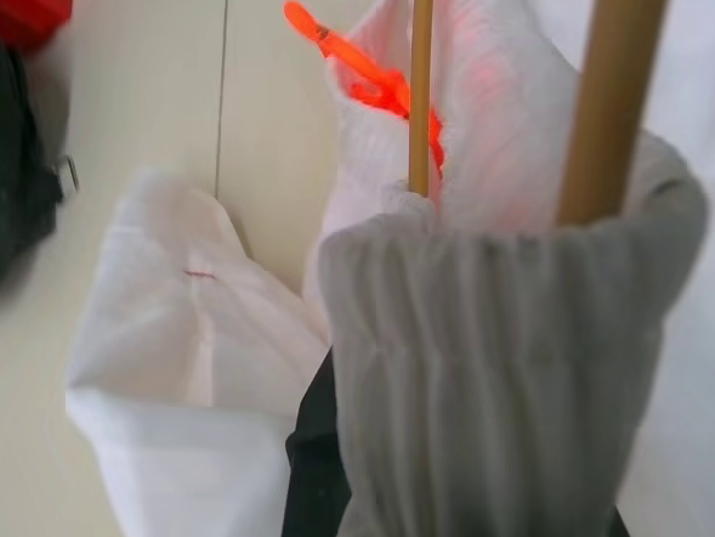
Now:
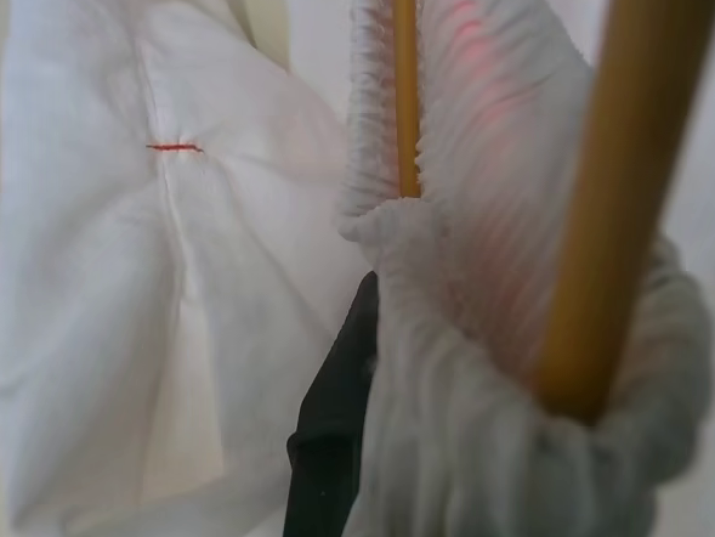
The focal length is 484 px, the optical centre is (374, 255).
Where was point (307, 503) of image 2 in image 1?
on the gripper
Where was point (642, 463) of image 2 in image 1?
on the gripper
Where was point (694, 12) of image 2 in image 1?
on the gripper
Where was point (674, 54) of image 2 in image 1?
on the gripper
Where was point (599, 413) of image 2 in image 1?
on the gripper
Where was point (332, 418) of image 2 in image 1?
on the gripper
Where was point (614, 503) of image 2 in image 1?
on the gripper
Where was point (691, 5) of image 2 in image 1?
on the gripper
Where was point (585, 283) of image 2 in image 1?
on the gripper
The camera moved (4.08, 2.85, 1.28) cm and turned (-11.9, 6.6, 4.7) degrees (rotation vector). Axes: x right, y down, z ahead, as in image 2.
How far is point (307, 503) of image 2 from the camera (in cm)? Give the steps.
In image 1: it moves with the camera, so can't triangulate
Estimated depth ≈ 6.1 cm
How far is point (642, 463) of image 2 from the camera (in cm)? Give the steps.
In image 1: it moves with the camera, so can't triangulate
Estimated depth ≈ 6.6 cm
